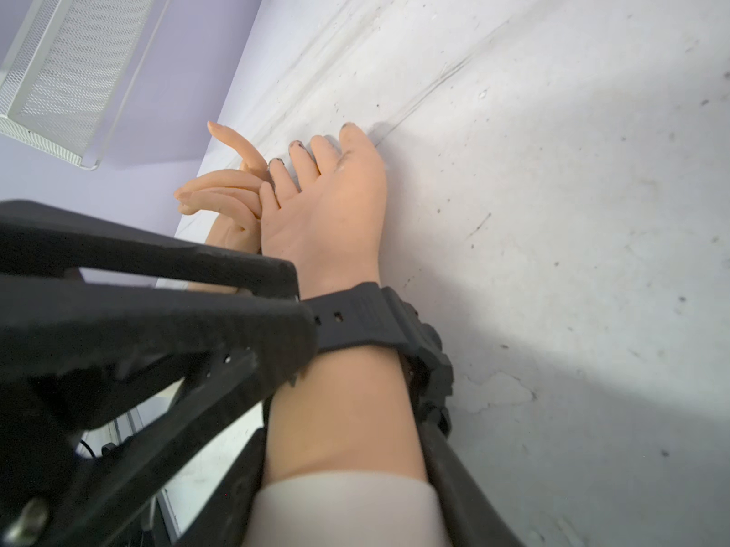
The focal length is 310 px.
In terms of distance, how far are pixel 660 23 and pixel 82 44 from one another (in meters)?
0.47

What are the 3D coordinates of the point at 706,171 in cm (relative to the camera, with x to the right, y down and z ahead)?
(9.8, -2.8, 9.6)

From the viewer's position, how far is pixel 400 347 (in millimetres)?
91

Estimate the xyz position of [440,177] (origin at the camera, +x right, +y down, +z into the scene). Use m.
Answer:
(0.037, -0.045, 0.155)

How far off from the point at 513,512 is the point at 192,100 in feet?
2.07

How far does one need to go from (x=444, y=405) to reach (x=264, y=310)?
0.235ft

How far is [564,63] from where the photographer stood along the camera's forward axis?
132 mm

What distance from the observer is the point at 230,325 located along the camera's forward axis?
0.206 feet

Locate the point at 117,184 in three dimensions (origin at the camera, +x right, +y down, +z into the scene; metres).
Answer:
(-0.384, -0.129, 0.445)

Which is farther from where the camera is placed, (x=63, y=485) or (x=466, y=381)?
(x=466, y=381)

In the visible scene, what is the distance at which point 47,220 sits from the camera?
0.07 m

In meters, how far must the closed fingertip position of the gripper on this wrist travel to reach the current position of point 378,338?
0.04

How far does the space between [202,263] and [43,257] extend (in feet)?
0.12

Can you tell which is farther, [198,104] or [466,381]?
[198,104]

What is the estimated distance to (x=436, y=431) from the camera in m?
0.09

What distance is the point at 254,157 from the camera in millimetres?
230

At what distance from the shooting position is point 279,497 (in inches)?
2.49

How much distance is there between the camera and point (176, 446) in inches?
2.57

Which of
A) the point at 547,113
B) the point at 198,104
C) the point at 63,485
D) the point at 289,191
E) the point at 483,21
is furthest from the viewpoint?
the point at 198,104

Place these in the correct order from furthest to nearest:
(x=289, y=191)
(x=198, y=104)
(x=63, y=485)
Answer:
(x=198, y=104) → (x=289, y=191) → (x=63, y=485)

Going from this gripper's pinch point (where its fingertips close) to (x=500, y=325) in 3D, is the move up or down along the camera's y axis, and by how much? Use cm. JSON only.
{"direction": "up", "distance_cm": 3.1}

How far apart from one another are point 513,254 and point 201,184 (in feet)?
0.67

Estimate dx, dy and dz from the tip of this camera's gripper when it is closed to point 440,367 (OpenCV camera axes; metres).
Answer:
(0.030, -0.022, 0.003)

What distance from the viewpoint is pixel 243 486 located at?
69mm

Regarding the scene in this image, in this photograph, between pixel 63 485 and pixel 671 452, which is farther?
pixel 671 452

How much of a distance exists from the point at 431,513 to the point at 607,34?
166mm

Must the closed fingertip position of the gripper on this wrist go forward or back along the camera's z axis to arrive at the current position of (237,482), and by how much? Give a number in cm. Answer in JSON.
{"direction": "back", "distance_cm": 2.6}
